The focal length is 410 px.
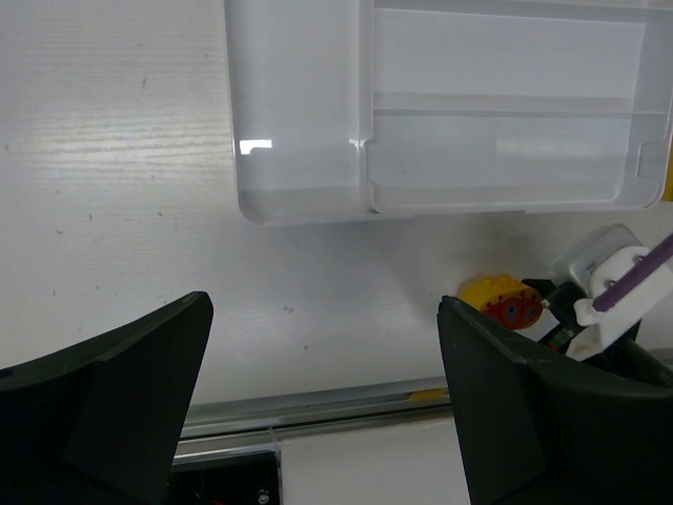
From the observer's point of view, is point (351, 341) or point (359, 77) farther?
point (351, 341)

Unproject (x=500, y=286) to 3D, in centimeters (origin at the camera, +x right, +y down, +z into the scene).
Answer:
(14.1, 2.6, 35.6)

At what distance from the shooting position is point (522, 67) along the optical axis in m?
0.349

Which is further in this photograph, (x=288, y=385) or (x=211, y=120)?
(x=288, y=385)

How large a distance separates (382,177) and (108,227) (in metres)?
0.222

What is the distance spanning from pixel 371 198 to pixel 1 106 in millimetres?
278

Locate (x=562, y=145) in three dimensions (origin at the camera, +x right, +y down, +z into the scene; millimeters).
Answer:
(205, -100, 372)

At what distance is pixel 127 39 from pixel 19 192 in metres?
0.138

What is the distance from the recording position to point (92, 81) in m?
0.296

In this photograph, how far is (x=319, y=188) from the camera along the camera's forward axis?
1.121 ft

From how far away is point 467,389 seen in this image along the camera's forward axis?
11.3cm

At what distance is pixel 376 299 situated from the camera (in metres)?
0.376

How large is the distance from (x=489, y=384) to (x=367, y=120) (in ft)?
0.904

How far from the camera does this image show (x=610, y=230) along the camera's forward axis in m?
0.215

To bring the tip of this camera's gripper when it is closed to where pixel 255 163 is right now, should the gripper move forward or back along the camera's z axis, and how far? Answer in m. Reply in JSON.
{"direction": "forward", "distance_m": 0.178}

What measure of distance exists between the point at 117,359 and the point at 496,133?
35.3 centimetres

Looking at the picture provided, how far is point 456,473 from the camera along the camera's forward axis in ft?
1.415

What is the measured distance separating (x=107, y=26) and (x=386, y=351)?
343mm

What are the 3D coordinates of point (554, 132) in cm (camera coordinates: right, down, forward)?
(19.6, -11.2, 36.8)

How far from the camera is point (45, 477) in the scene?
0.070 metres

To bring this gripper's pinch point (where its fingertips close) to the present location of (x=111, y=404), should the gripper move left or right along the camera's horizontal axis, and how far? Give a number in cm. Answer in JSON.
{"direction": "left", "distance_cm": 4.1}

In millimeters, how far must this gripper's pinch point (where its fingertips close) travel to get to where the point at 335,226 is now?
208

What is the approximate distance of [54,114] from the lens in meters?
0.296

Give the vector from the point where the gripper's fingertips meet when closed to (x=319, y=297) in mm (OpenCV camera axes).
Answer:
(-9, 19, 215)

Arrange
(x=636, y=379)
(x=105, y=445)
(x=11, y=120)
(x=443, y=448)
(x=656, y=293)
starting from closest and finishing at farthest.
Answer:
(x=105, y=445), (x=656, y=293), (x=636, y=379), (x=11, y=120), (x=443, y=448)

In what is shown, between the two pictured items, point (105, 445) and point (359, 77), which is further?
point (359, 77)

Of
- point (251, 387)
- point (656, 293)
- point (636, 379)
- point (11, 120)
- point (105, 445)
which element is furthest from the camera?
point (251, 387)
